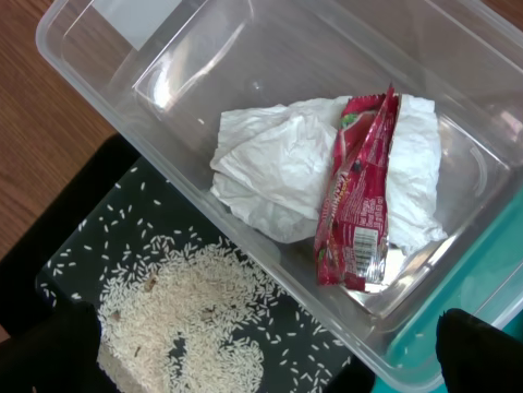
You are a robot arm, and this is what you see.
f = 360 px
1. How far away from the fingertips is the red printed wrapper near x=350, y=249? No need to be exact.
15 centimeters from the fingertips.
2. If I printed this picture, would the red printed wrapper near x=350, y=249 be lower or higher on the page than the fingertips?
In the picture, the red printed wrapper near x=350, y=249 appears higher than the fingertips.
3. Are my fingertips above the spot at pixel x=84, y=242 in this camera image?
No.
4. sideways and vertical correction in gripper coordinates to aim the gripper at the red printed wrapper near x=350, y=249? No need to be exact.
Move 5 centimeters right and 6 centimeters down.
